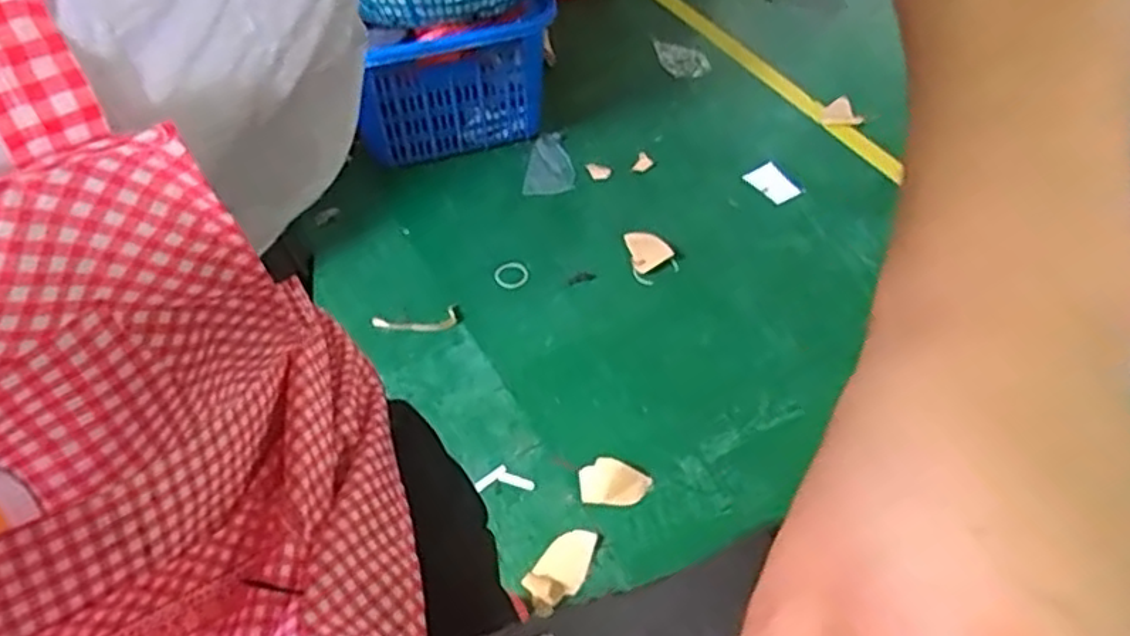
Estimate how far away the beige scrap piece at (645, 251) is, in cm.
138.6
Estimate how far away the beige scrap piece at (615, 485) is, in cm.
107.6
